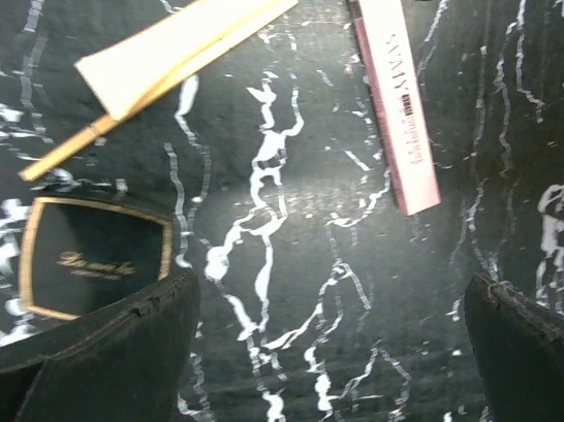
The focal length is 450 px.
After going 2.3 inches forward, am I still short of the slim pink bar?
Yep.
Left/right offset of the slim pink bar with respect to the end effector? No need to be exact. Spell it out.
Right one inch.
